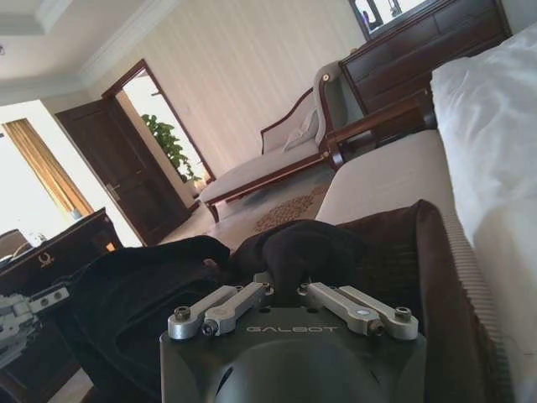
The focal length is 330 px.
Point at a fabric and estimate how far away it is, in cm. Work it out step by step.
Pixel: (64, 192)
Edges: (37, 176), (57, 161)
Size in the image = √((57 - 37)² + (176 - 161)²) = 25 px
Real size ≈ 28.4 cm
Depth = focal length · real size / size in the image = 330 · 28.4 / 25 = 374.9 cm
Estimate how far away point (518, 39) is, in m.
1.083
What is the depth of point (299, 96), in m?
3.468
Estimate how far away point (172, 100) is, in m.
4.015
